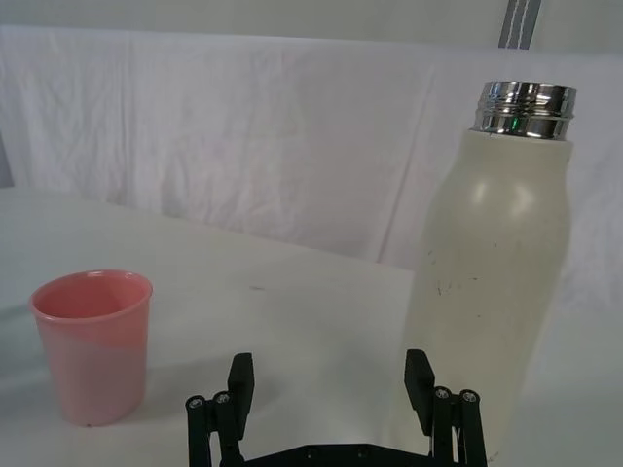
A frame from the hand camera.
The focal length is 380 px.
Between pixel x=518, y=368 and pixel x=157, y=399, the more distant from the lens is pixel x=157, y=399.
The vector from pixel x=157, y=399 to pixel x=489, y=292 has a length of 24 centimeters.
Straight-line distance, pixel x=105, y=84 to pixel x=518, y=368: 82 centimeters.
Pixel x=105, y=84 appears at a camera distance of 72 centimeters.
